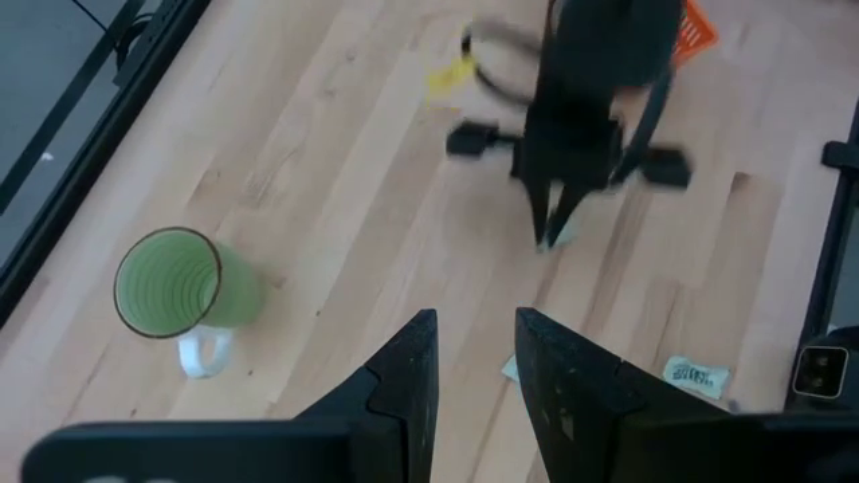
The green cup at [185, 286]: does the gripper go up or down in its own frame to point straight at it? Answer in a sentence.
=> You'd move down.
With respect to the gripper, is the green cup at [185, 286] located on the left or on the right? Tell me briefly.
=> Should be left.
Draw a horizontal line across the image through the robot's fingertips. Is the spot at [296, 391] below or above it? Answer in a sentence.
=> The spot at [296, 391] appears below the robot's fingertips in the image.
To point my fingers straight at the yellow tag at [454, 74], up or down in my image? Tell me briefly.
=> Up, in its own frame.
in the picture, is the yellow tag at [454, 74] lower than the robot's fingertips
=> No.
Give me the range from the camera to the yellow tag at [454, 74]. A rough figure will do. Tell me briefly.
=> 49 cm from the camera.
